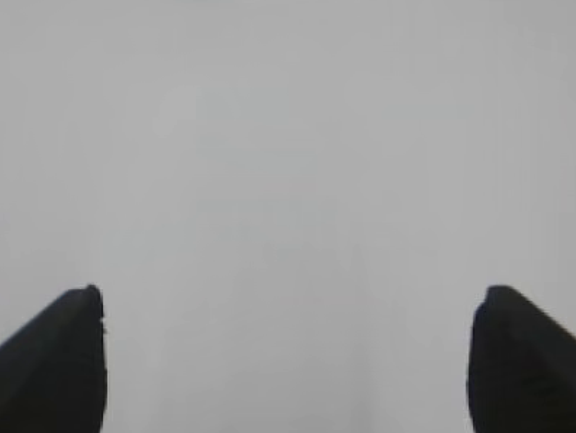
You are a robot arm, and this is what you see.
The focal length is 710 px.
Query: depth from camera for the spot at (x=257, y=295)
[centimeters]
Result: 37.6 centimeters
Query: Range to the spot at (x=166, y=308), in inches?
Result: 14.6 inches
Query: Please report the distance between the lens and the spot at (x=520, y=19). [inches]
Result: 19.4 inches
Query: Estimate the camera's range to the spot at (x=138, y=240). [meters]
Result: 0.390 meters
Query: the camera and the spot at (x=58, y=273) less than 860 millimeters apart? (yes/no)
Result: yes
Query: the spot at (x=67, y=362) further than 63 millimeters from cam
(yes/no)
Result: yes
